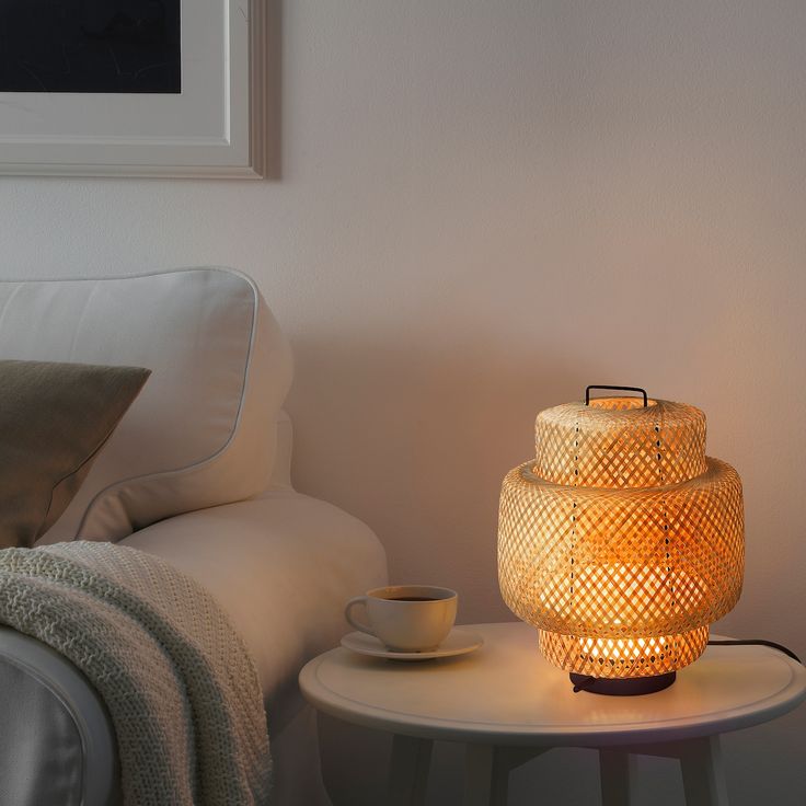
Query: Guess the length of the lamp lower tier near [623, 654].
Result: 0.19m.
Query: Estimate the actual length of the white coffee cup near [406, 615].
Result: 0.15m.
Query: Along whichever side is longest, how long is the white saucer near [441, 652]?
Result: 0.19m.
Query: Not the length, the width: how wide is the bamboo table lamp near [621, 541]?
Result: 0.30m.
